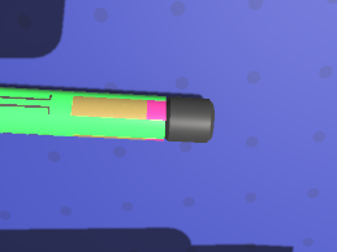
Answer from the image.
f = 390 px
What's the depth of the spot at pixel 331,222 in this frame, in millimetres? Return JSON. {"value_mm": 114}
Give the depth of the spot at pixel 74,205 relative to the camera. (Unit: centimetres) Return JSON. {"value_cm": 10.9}
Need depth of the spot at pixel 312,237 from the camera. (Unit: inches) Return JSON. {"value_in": 4.6}
